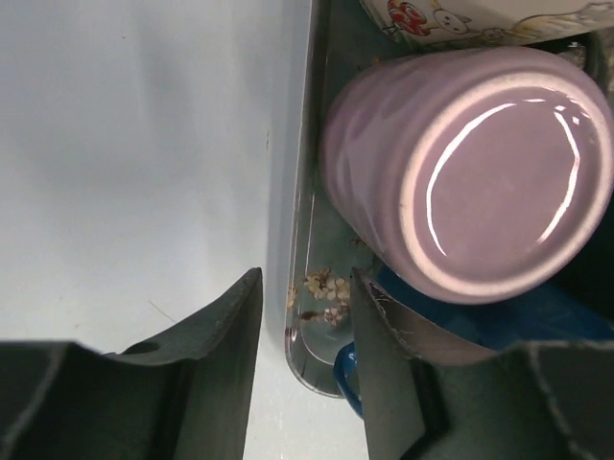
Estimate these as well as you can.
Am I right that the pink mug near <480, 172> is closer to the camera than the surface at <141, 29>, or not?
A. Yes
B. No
A
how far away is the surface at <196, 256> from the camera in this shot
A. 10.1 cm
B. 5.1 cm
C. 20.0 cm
C
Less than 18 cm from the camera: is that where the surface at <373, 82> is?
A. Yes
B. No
A
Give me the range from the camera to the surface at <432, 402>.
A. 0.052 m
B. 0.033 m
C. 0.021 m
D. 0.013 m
A
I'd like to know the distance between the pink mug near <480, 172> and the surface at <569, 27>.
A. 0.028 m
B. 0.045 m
B
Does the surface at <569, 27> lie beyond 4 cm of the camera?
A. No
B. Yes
B
